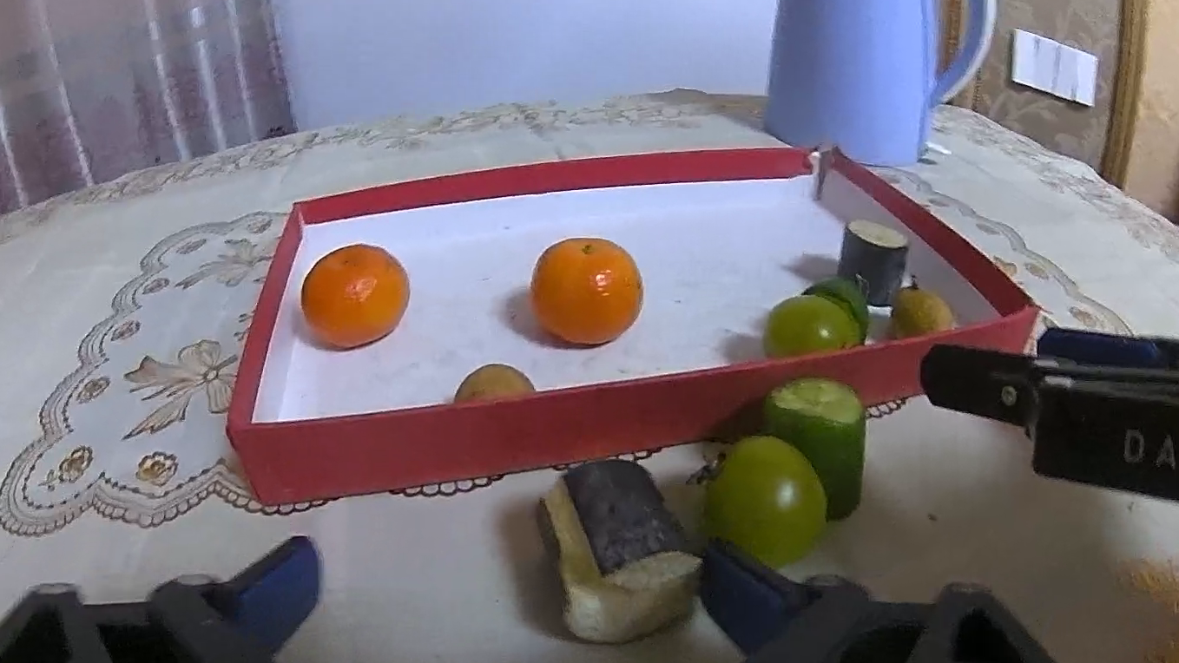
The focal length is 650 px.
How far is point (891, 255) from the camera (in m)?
0.25
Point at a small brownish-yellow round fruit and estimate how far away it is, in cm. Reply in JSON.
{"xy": [494, 380], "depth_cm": 19.9}
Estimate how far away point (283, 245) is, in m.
0.28
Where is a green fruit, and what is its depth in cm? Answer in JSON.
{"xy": [765, 502], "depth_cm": 15.0}
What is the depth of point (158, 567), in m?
0.17
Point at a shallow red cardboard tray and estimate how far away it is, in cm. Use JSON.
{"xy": [384, 450], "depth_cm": 18.4}
